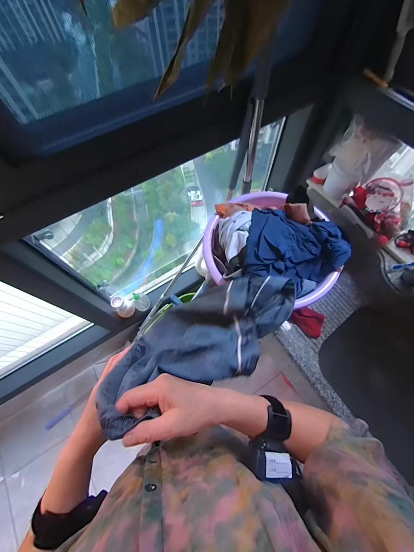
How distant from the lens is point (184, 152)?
1.823ft

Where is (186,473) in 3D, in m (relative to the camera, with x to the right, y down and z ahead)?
(-0.026, 0.249, 0.277)

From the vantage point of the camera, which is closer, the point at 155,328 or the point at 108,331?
the point at 155,328

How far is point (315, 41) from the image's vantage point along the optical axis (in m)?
0.559

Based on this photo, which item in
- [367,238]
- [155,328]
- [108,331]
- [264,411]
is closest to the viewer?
[264,411]

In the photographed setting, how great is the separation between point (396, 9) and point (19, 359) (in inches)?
83.43

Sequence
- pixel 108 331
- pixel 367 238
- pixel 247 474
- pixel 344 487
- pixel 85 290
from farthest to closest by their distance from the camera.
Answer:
pixel 108 331 > pixel 85 290 > pixel 367 238 > pixel 247 474 > pixel 344 487

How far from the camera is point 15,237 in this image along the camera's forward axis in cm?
50.8

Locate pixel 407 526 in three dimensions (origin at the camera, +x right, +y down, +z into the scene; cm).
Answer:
(16.2, 20.2, 17.7)

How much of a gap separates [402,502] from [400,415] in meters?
0.831

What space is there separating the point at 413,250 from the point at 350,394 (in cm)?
61.4

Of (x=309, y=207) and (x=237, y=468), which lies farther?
(x=309, y=207)

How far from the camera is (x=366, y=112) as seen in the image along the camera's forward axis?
2.217ft

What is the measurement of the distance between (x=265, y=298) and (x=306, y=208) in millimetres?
320

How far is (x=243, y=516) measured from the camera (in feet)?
0.696

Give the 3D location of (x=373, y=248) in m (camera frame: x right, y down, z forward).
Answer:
(0.605, -0.100, 0.801)

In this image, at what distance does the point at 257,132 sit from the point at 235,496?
70.5 cm

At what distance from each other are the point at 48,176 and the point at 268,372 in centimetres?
138.2

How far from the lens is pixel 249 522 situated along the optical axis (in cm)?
20.6

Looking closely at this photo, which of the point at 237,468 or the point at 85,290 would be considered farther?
the point at 85,290

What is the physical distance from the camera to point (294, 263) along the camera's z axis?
609 millimetres

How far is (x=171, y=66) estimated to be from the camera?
0.227 metres

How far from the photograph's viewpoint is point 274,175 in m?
1.032
